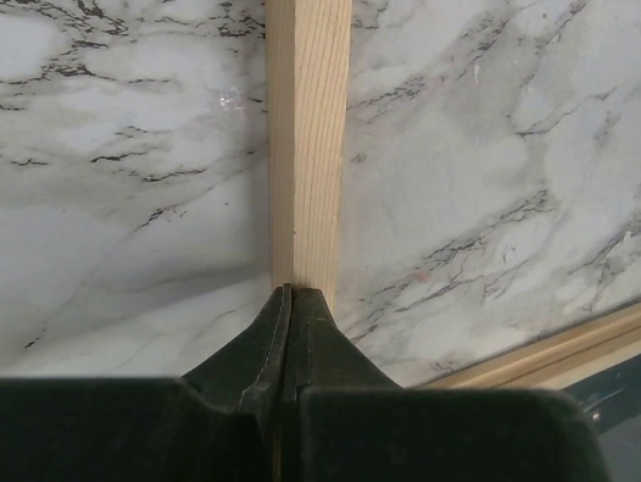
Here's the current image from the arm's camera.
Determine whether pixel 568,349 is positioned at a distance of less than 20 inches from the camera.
yes
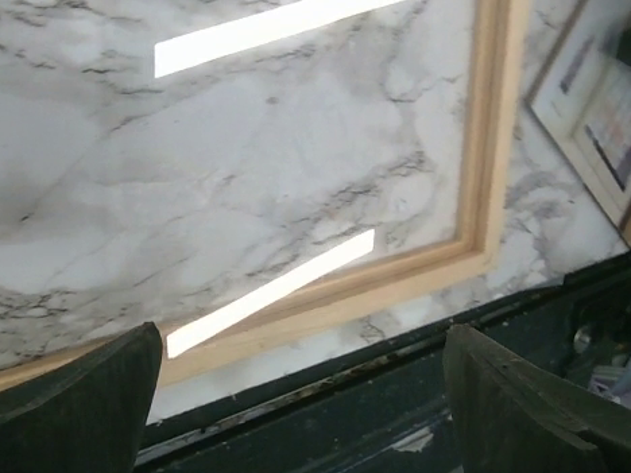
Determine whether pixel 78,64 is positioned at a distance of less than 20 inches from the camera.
yes
